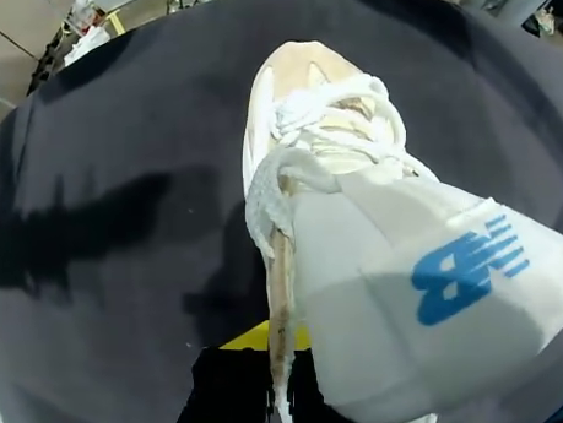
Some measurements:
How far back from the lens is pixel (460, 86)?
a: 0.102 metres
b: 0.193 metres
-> b: 0.193 metres
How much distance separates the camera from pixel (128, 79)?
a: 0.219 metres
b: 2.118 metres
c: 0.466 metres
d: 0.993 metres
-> a: 0.219 metres
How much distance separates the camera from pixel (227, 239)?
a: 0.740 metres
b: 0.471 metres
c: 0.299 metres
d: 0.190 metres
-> d: 0.190 metres
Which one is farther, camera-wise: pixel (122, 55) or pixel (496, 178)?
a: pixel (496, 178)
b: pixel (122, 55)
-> b: pixel (122, 55)
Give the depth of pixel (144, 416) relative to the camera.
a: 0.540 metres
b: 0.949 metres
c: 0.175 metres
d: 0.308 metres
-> c: 0.175 metres
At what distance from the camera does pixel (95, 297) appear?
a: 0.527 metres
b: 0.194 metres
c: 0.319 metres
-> b: 0.194 metres
